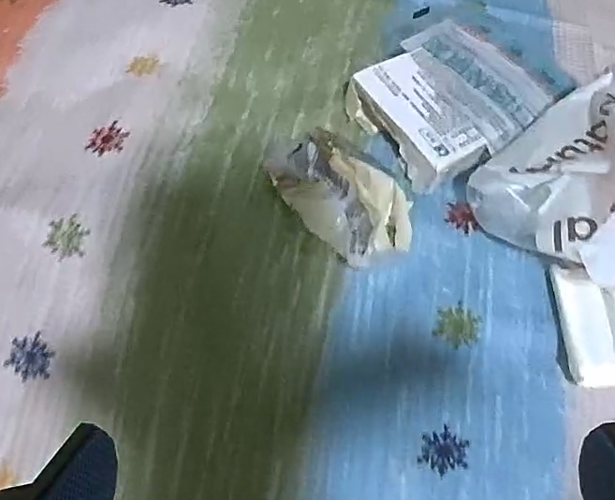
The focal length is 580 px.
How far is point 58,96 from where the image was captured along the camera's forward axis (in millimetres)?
300

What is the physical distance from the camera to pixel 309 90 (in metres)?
0.315

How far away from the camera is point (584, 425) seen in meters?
0.238

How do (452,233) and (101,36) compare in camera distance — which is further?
(101,36)

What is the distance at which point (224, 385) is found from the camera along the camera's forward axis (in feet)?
0.784

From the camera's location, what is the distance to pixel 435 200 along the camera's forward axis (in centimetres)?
29.0

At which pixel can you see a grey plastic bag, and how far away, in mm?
[591, 166], 244 mm

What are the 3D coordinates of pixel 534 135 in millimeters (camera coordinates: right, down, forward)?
(116, -60, 276)

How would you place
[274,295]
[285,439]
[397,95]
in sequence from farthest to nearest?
1. [397,95]
2. [274,295]
3. [285,439]

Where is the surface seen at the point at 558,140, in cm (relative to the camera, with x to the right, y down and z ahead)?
(12.6, -5.6, 26.8)

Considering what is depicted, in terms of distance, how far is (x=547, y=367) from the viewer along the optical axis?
9.91 inches

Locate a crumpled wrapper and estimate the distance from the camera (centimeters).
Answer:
[348,198], 28.0 centimeters

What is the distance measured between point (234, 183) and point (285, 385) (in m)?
0.104

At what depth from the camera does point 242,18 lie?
1.108ft

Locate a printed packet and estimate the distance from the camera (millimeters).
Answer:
(446, 98), 292 millimeters

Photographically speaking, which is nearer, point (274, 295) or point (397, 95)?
point (274, 295)

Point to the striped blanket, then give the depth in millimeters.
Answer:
[189,255], 264 millimeters

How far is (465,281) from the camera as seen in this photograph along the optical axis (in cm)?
27.0

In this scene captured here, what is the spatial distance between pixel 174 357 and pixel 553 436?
174mm

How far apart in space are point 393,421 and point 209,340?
0.287ft

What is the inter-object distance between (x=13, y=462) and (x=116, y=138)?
0.556 ft
